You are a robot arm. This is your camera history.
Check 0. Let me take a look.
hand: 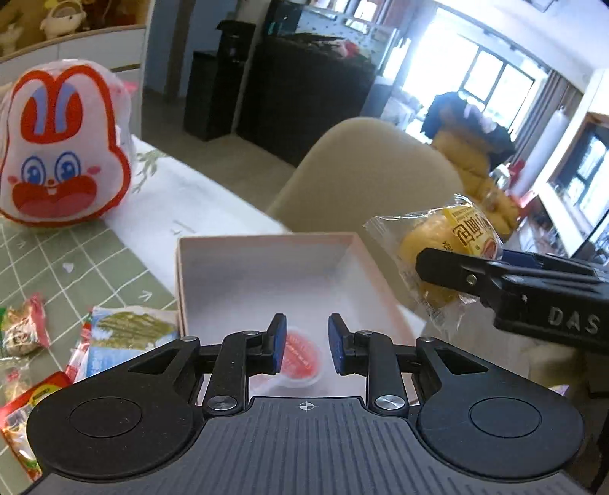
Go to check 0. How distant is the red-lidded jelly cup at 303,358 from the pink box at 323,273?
11.3 cm
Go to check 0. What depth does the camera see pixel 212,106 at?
191.1 cm
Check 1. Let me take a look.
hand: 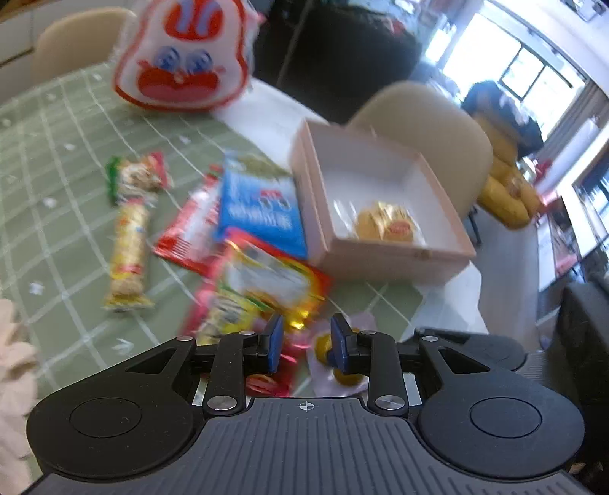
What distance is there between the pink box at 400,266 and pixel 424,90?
62.1 cm
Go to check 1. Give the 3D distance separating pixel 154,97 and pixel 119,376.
40.1 cm
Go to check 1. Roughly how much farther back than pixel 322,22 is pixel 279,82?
54.7 cm
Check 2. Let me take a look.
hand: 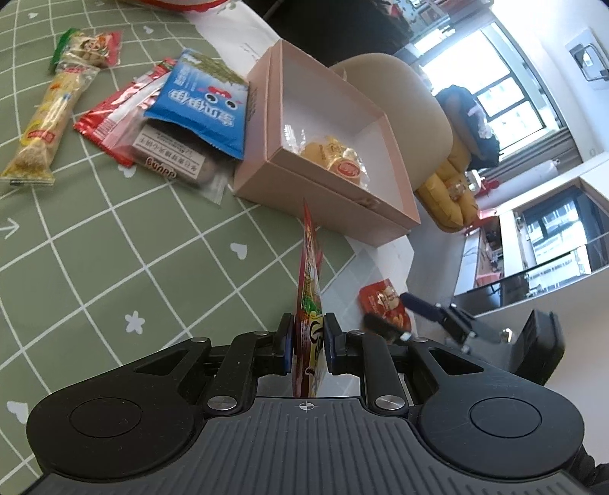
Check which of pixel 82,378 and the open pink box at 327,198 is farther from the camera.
The open pink box at 327,198
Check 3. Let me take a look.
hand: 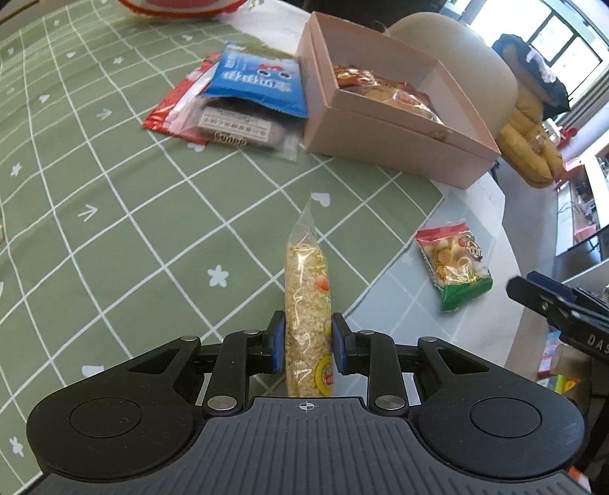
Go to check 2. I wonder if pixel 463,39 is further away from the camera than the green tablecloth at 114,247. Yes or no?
Yes
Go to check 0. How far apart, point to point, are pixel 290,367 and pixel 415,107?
430.0 cm
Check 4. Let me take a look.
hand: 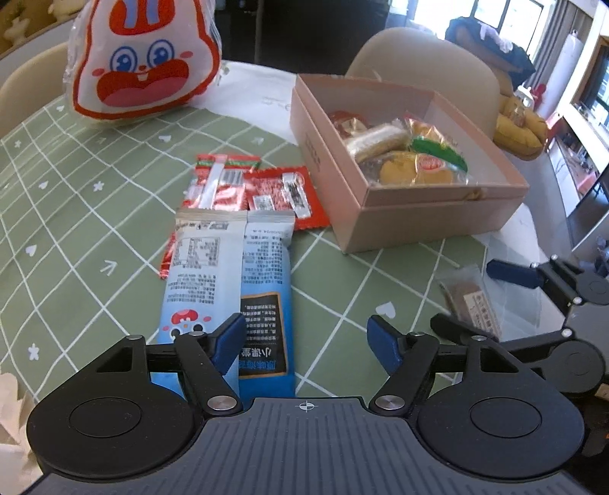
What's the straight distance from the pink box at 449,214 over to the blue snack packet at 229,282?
17.7 cm
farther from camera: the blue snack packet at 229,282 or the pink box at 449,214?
The pink box
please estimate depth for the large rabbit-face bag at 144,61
24.7 cm
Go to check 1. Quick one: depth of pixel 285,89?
224.9 cm
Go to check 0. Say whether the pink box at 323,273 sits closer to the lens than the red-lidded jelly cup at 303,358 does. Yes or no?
No
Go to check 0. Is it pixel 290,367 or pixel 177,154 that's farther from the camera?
Pixel 177,154
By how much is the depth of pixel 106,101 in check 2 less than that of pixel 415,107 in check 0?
339.8 cm
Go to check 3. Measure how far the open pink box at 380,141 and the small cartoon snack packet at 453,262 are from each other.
11.8 cm
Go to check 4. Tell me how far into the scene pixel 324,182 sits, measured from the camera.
23.5 cm
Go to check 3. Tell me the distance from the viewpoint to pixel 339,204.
21.8 cm
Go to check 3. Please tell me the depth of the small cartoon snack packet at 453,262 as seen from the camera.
21.3 cm
